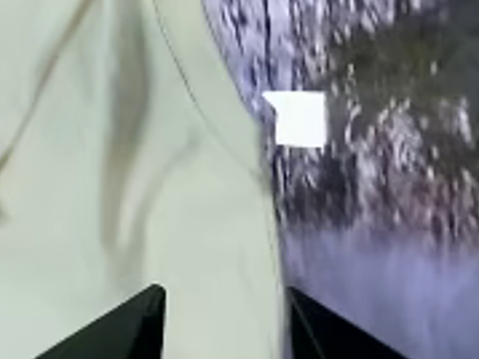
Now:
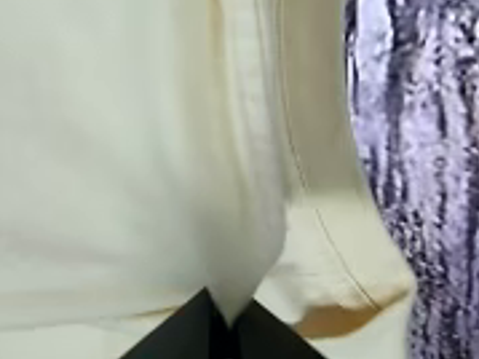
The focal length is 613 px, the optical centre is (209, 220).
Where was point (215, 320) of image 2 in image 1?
on the gripper
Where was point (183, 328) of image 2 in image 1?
on the gripper
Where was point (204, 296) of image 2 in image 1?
on the gripper
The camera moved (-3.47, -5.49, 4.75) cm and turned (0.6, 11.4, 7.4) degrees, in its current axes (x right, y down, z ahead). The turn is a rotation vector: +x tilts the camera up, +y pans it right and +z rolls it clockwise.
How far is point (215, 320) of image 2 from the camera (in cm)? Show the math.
Match in image 1: it moves with the camera, so can't triangulate
Depth by eye ≈ 14.4 cm
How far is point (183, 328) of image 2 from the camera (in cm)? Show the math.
Match in image 1: it moves with the camera, so can't triangulate
Depth by eye ≈ 13.3 cm
